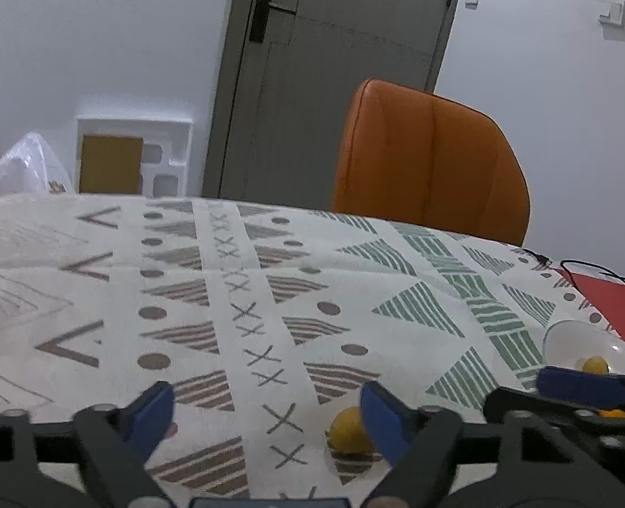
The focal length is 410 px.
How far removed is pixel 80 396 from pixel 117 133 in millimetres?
1479

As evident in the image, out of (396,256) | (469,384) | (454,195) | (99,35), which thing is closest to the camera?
(469,384)

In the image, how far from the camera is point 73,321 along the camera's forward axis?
22.2 cm

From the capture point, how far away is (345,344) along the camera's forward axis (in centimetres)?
26.7

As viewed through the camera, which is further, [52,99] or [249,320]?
[52,99]

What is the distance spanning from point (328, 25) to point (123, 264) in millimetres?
1474

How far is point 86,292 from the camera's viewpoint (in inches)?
9.80

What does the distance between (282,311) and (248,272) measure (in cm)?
5.3

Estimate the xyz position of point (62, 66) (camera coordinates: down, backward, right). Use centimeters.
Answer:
(-75.0, -122.6, -92.5)

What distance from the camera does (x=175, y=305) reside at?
0.857 feet

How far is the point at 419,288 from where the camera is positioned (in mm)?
358

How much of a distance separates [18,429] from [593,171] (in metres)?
1.226

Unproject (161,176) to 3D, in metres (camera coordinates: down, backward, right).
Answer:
(-0.319, -1.536, -0.597)

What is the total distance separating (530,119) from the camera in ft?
3.745

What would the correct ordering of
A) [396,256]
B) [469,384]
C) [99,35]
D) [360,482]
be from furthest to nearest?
[99,35]
[396,256]
[469,384]
[360,482]

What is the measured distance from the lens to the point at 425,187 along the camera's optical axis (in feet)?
2.557

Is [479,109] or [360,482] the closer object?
[360,482]

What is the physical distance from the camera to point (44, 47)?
45.71 inches

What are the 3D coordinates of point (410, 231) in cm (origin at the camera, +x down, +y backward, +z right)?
(-2.9, -48.1, 11.8)

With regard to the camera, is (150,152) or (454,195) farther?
(150,152)

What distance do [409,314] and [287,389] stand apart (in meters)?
0.142

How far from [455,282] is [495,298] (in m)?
0.048

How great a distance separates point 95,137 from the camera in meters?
1.357
